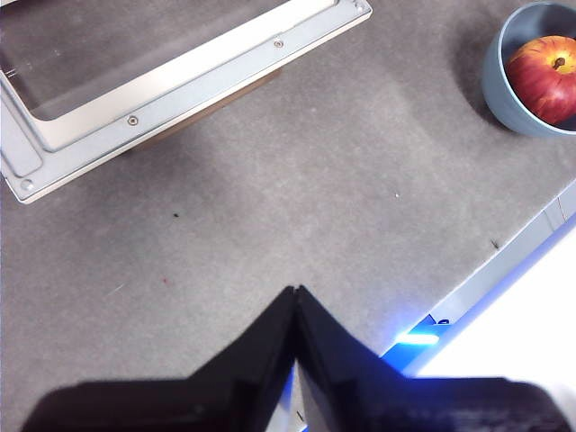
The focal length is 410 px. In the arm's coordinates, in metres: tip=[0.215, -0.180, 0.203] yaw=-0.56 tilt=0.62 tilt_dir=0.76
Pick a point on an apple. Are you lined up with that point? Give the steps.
Apple: at (545, 76)
Where the gripper would land, going straight down: (252, 316)
Offset right in the picture ≈ 0.241 m
Offset up in the picture ≈ 0.198 m
Picture right, in the arm's axes = (cos(yaw), sin(yaw)) = (cos(-0.56), sin(-0.56)) = (0.847, -0.531)
Picture up, in the arm's axes = (-sin(yaw), cos(yaw)) = (0.531, 0.847)
Move = offset right × picture right + offset up × picture up = 0.241 × (0.847, -0.531) + 0.198 × (0.531, 0.847) = (0.309, 0.040) m
Target = tip + move = (0.215, -0.180) + (0.309, 0.040) = (0.524, -0.140) m
Distance to move = √(0.309² + 0.040²) = 0.312 m
Lined up (within 0.02 m)? 0.312 ≥ 0.02, so no
